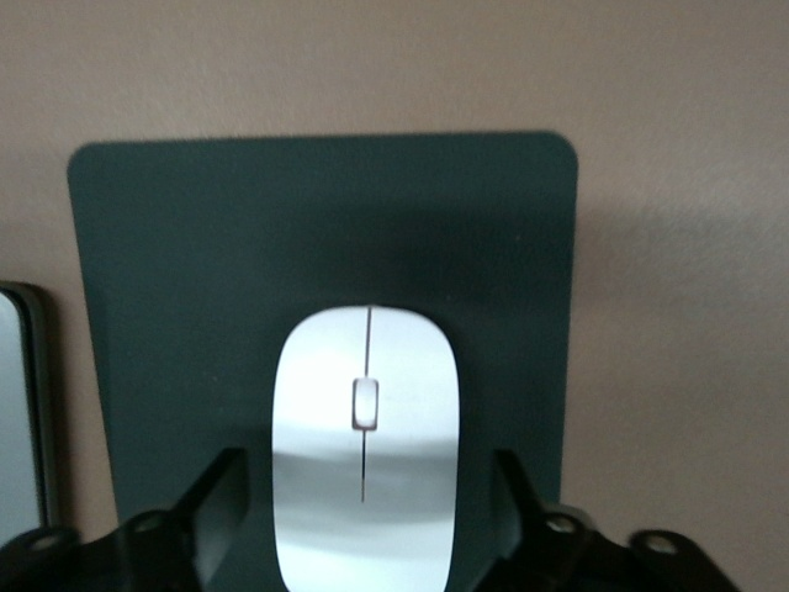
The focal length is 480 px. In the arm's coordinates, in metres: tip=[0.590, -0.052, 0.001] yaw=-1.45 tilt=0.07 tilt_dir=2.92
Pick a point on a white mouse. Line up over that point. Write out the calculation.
White mouse: at (366, 432)
Spot straight below the gripper: (368, 482)
Error right in the image ≈ 0.001 m
Error up in the image ≈ 0.022 m
Image right, in the arm's axes = (cos(yaw), sin(yaw)) = (cos(-1.45), sin(-1.45)) = (0.121, -0.993)
Image up, in the arm's axes = (-sin(yaw), cos(yaw)) = (0.993, 0.121)
Move = error right · image right + error up · image up = 0.001 · (0.121, -0.993) + 0.022 · (0.993, 0.121) = (0.022, 0.002) m
Goal = tip + move = (0.590, -0.052) + (0.022, 0.002) = (0.612, -0.050) m
Distance to move = √(0.022² + 0.002²) = 0.022 m
Lined up before moving (within 0.02 m)? 0.022 ≥ 0.02, so no
